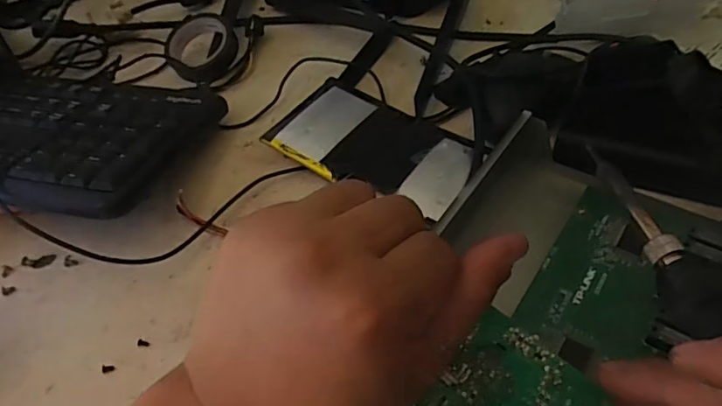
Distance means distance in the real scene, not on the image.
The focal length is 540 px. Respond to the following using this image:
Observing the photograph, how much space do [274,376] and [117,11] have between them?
0.46 m

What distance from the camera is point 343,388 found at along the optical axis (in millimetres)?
153

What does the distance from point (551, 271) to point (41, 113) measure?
0.35 metres

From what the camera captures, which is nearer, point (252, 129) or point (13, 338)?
point (13, 338)

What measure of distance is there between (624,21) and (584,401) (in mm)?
307

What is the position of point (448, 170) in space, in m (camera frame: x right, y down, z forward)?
(0.057, -0.021, 0.354)

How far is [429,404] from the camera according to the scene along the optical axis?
0.691ft

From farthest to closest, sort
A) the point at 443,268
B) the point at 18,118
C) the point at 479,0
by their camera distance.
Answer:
the point at 479,0, the point at 18,118, the point at 443,268

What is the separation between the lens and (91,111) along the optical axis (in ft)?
1.26

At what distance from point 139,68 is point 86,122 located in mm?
106

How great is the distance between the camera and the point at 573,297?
0.29 metres

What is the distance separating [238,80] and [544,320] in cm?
31.1

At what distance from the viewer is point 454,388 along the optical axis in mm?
212

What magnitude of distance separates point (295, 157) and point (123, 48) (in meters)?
0.24

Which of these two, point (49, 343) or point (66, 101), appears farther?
point (66, 101)

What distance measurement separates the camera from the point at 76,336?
1.012 ft

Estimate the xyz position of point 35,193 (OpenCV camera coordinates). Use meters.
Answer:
(-0.193, -0.005, 0.323)

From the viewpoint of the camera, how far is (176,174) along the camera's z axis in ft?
1.23

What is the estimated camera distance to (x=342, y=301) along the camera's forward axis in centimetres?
14.9

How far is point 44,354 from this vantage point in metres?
0.30

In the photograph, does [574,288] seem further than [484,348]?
Yes

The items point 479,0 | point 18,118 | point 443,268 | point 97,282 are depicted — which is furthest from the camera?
point 479,0

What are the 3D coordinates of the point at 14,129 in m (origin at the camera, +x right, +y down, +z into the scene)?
(-0.230, -0.049, 0.362)
